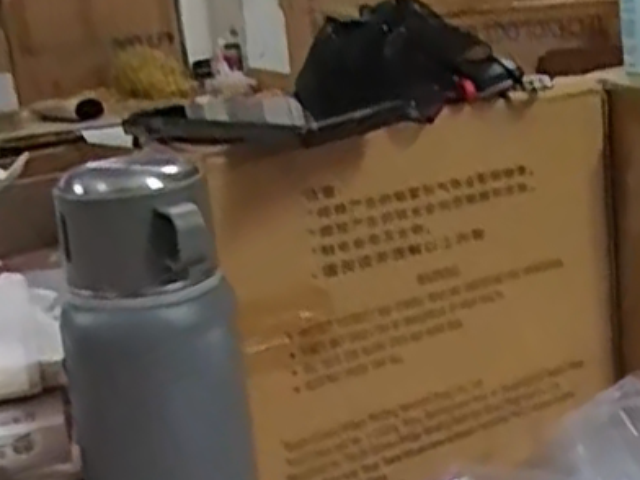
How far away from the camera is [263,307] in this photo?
0.59 m

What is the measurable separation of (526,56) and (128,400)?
52.0 cm

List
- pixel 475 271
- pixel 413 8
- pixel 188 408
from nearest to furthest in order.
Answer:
1. pixel 188 408
2. pixel 413 8
3. pixel 475 271

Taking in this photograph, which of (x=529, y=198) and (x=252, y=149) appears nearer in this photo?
(x=252, y=149)

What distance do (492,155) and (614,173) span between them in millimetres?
104

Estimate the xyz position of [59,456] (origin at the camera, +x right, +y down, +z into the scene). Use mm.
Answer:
(-134, 112, 543)

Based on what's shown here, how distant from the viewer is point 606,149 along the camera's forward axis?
26.25 inches

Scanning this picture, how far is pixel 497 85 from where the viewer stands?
0.60m

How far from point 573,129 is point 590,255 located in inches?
3.56

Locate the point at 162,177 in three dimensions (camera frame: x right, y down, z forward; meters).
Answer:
(-0.072, -0.029, 0.474)

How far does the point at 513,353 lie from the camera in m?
0.66

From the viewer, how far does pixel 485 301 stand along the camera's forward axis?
646 millimetres

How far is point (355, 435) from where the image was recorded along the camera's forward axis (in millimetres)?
625

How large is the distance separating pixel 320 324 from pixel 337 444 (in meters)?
0.08

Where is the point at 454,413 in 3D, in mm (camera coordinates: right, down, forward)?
(89, 115, 654)

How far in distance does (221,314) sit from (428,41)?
0.22m

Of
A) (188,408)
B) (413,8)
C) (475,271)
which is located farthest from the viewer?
(475,271)

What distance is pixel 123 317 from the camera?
1.586ft

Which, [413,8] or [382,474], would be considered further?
[382,474]

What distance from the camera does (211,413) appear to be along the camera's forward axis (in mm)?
499

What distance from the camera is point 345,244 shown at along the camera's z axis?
1.944 ft

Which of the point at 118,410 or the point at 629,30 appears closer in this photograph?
the point at 118,410

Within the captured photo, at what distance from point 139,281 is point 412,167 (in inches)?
7.46
